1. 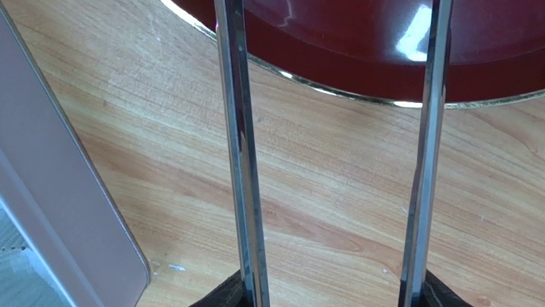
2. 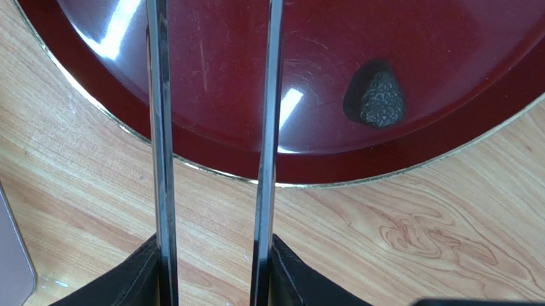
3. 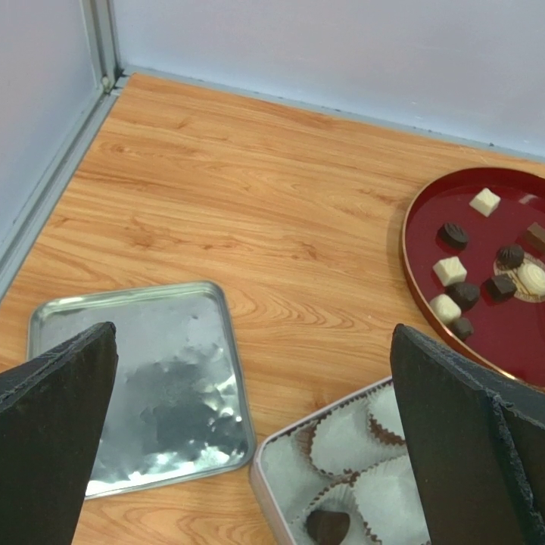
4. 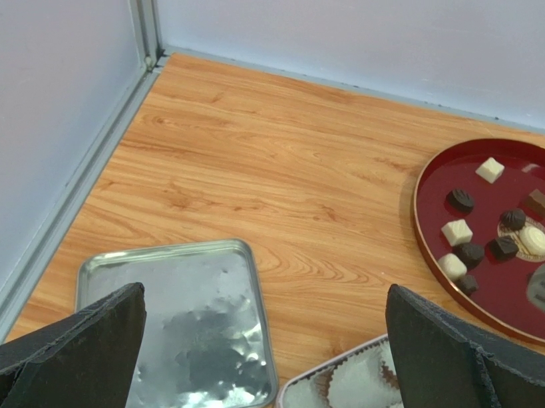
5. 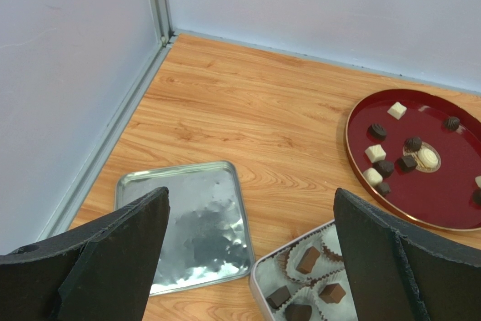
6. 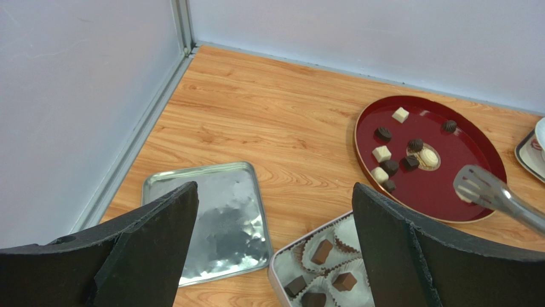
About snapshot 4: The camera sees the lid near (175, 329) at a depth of 43.8 cm.
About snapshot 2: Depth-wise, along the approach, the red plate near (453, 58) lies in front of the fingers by 10.1 cm.
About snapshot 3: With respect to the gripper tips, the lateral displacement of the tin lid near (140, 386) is 10.5 cm left.
